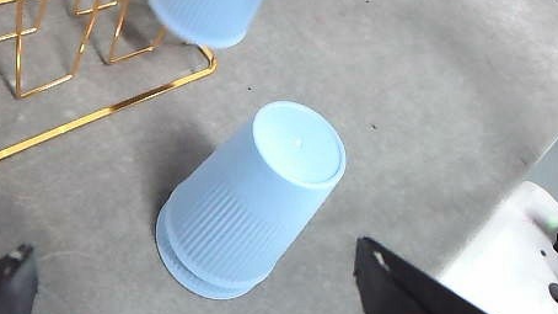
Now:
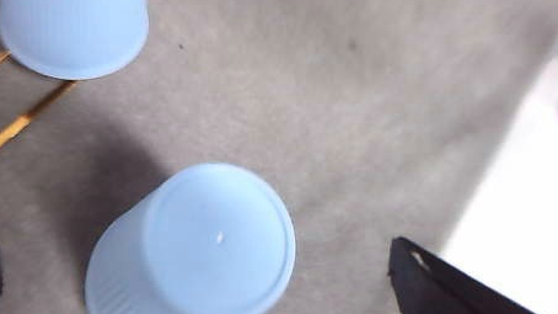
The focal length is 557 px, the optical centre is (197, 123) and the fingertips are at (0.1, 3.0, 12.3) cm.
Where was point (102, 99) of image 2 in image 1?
[189, 104]
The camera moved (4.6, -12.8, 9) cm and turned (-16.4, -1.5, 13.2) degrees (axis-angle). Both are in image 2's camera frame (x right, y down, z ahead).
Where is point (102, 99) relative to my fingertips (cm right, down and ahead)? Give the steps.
Same point in image 1: (189, 104)
Lens distortion: small
With the camera's turn undone = (189, 104) rotated by (16.4, 1.5, -13.2) degrees = (180, -59)
Shift in y = -59 - 99 = -158 px
Pixels from centre = -59 - 123 = -182 px
Depth = (focal length · move down - pixels from centre · move ahead) / shift = (557 · (-12.8) - (-182) · 9) / (-158) = (-7129.6 - (-1638)) / (-158) = -5491.6 / (-158) = 34.8 cm
Right of the camera = (x - centre x) · depth / focal length = (102 - 197) · 34.8 / 557 = -5.9 cm
Down from the camera = (y - centre y) · depth / focal length = (99 - 123) · 34.8 / 557 = -1.5 cm
From the fingertips = (right, down, depth) - fingertips = (-5.9, -1.5, 34.8) - (0.1, 3.0, 12.3) = (-6.0, -4.5, 22.5) cm
Between the fingers? no
